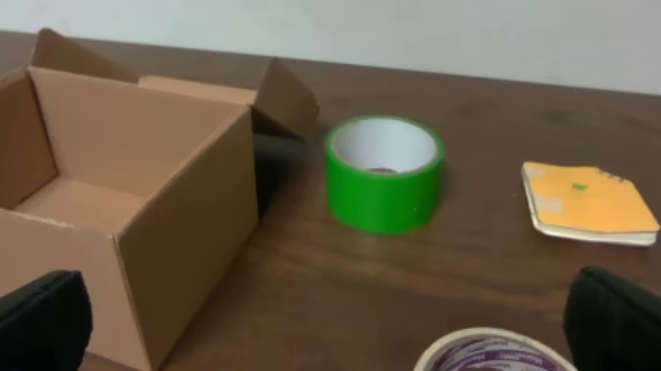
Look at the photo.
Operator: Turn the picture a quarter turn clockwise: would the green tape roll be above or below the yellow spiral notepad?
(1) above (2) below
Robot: 1
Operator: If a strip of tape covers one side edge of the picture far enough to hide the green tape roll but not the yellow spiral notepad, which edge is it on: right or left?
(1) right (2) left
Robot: 2
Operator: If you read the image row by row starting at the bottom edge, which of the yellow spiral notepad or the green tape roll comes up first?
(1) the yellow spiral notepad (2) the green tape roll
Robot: 1
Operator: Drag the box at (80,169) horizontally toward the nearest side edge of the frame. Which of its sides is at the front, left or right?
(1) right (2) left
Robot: 2
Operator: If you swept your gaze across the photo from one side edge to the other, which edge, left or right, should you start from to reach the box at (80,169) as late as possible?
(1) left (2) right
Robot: 2
